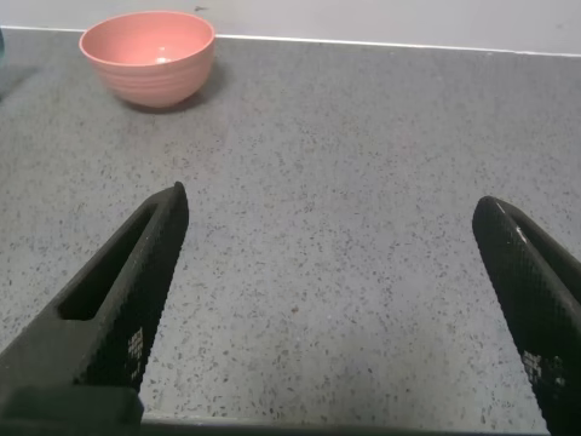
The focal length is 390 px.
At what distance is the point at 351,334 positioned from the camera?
27.8cm

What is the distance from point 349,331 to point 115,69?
345 millimetres

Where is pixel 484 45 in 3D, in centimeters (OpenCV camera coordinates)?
(30.4, -26.9, 60.7)

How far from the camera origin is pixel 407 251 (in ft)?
1.08

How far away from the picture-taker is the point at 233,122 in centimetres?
45.7

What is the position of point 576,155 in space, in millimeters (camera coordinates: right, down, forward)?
(317, -69, 426)

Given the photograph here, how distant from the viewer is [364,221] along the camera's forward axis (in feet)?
1.16

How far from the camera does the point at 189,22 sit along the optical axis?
0.49m

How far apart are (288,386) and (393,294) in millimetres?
107

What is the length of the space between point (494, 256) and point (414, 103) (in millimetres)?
429

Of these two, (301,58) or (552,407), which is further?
(301,58)

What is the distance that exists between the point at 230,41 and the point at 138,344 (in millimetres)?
607

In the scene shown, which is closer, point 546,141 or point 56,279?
point 56,279

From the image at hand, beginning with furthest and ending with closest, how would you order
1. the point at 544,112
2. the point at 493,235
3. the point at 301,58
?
the point at 301,58 → the point at 544,112 → the point at 493,235

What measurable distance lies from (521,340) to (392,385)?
179mm

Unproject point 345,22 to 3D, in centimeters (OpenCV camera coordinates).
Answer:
(8.4, -29.6, 59.5)

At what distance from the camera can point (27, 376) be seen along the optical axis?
0.06m

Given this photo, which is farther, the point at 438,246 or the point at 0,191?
the point at 0,191

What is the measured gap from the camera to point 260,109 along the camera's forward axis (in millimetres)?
479

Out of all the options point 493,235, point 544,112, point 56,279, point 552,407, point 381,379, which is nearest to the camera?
point 552,407

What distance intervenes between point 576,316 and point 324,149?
36.2 centimetres

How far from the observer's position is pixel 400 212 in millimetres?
363

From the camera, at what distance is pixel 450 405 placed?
0.24m
